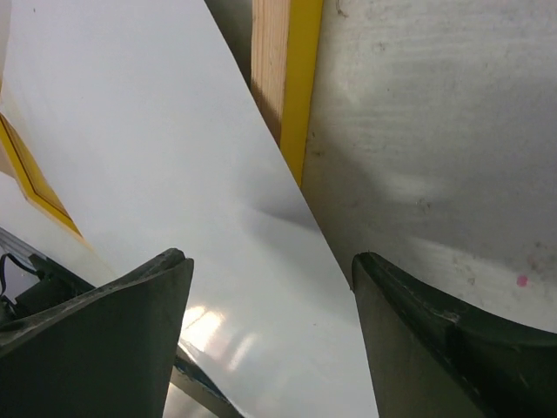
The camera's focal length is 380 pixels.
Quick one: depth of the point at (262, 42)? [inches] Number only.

5.4

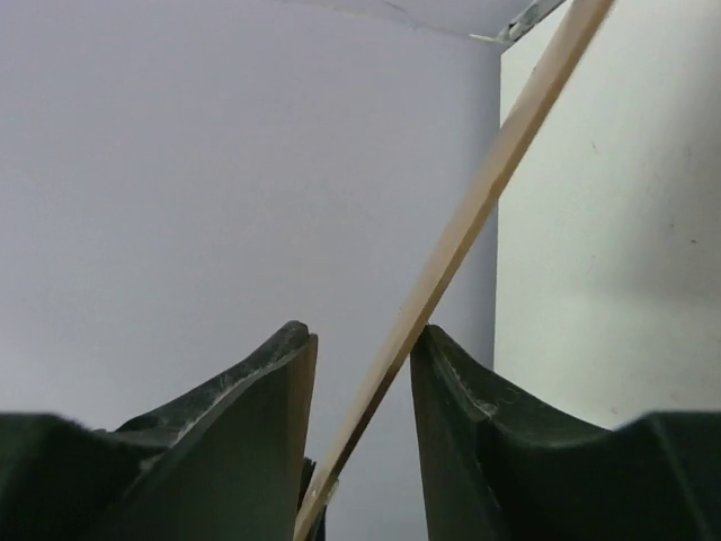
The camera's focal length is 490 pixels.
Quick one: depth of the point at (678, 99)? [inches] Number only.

16.0

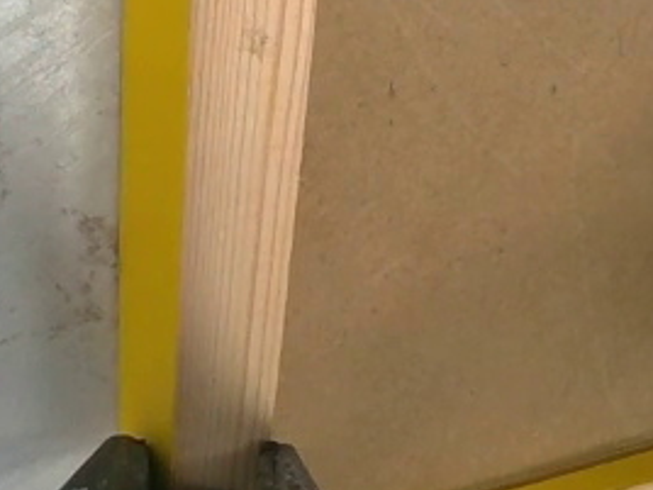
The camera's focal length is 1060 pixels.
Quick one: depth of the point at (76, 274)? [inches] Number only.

5.5

